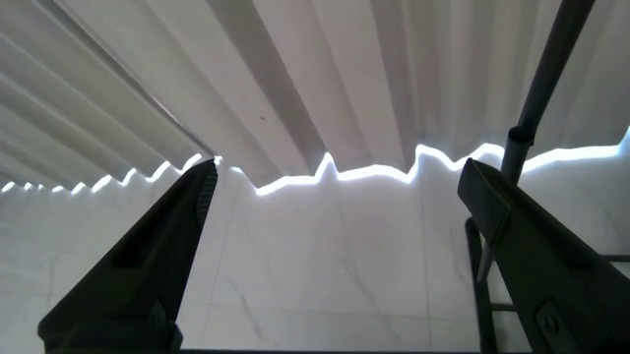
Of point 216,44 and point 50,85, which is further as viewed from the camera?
point 50,85

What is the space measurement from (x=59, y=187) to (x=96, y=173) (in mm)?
341

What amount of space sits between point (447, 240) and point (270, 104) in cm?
71.0

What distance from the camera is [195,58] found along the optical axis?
85.0 cm

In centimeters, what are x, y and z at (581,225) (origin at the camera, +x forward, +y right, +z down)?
(94.6, 79.3, 13.2)

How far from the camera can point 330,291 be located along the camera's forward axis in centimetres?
107.3

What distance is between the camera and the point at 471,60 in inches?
32.96

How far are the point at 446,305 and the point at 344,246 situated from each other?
0.37 metres

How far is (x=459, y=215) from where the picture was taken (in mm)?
1058

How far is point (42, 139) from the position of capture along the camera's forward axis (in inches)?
52.95

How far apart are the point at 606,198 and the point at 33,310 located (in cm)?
224.8

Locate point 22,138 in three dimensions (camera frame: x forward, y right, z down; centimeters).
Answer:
(134.3, -124.1, -18.4)

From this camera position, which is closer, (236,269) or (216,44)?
(216,44)

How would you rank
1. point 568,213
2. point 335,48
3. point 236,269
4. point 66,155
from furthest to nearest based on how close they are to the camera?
point 66,155 → point 236,269 → point 568,213 → point 335,48

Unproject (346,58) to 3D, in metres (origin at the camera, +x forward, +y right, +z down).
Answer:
(0.830, 0.083, -0.318)

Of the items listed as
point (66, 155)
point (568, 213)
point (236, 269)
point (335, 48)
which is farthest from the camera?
point (66, 155)

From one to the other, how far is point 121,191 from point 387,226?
1289mm

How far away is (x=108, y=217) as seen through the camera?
1.52m

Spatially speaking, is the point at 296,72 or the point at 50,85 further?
the point at 50,85

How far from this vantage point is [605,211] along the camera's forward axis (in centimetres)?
94.3

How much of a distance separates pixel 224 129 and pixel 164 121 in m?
0.36

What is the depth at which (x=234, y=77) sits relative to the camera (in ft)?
2.94

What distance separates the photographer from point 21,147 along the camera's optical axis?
55.04 inches
